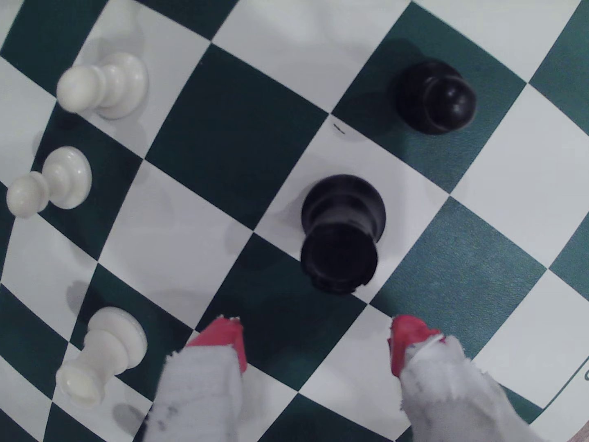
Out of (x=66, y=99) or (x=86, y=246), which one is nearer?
(x=66, y=99)

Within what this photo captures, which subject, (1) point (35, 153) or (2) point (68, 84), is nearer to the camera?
(2) point (68, 84)

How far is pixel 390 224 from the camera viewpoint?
128 millimetres

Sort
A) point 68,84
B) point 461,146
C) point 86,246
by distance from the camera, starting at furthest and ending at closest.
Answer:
point 86,246 > point 461,146 > point 68,84

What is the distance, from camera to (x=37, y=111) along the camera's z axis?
0.133 m

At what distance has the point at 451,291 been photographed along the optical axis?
0.431ft

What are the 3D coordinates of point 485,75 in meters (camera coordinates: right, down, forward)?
(0.047, -0.037, 0.115)

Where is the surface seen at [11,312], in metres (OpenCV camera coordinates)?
(-0.109, 0.033, 0.155)

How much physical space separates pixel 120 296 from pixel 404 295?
0.278 ft

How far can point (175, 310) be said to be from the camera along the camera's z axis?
5.66 inches

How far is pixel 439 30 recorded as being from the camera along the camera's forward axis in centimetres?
11.3

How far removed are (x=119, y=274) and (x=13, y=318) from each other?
0.196ft

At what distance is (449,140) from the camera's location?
121mm

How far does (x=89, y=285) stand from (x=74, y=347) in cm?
2.8

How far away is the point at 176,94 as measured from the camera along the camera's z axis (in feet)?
0.414

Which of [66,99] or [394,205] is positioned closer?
[66,99]

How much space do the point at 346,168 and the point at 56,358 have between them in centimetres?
12.4

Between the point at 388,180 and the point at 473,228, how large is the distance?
2.6 centimetres

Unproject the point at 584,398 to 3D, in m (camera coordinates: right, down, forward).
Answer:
(0.096, 0.060, 0.135)

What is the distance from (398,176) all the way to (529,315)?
57 mm

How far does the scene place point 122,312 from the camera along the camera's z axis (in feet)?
0.476

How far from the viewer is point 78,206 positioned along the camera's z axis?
0.456 feet

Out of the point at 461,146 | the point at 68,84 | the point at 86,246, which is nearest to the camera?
the point at 68,84
